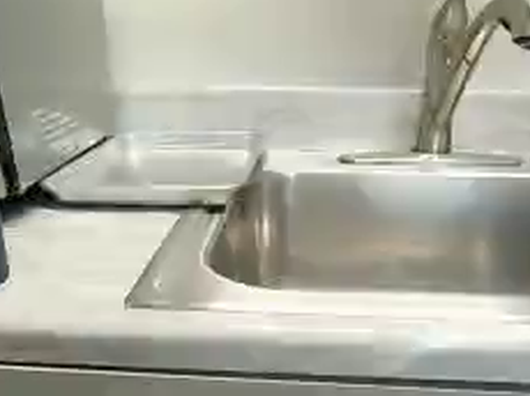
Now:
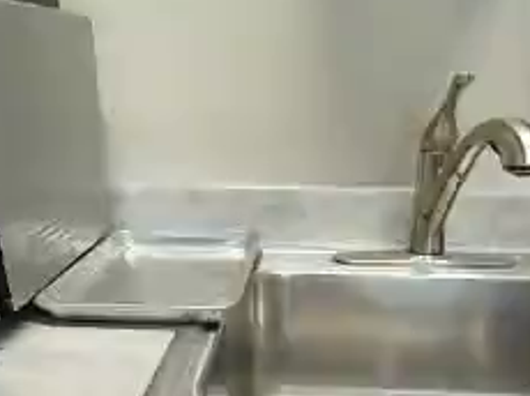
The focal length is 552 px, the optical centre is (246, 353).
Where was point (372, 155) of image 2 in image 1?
[378, 54]
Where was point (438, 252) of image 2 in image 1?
[445, 149]
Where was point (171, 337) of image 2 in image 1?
[177, 218]
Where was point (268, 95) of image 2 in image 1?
out of view
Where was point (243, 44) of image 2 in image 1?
out of view
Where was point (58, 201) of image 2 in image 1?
[62, 87]
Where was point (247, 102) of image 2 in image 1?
out of view
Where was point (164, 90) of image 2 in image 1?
out of view
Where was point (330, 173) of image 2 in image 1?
[337, 73]
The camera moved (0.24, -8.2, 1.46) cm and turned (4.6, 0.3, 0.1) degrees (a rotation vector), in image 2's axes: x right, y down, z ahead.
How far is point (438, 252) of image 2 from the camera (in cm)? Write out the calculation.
In image 1: (445, 149)
Lens distortion: small
Without the rotation = (445, 149) rotated by (-4.6, -0.3, -0.1) degrees = (436, 198)
Shift in y = 198 - 252 = -54 px
Pixels from centre = 198 - 353 = -155 px
Depth = (focal length * move down - pixels from centre * move ahead) / shift = (552 * (-8.2) - (-155) * 1.46) / (-54) = (-4526.4 - (-226.3)) / (-54) = -4300.1 / (-54) = 79.6 cm
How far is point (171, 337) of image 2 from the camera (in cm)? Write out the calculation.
In image 1: (177, 218)
Lens distortion: small
Without the rotation = (177, 218) rotated by (-4.6, -0.3, -0.1) degrees = (175, 264)
Shift in y = 264 - 337 = -73 px
Pixels from centre = 264 - 353 = -89 px
Depth = (focal length * move down - pixels from centre * move ahead) / shift = (552 * (-8.2) - (-89) * 1.46) / (-73) = (-4526.4 - (-129.94)) / (-73) = -4396.46 / (-73) = 60.2 cm
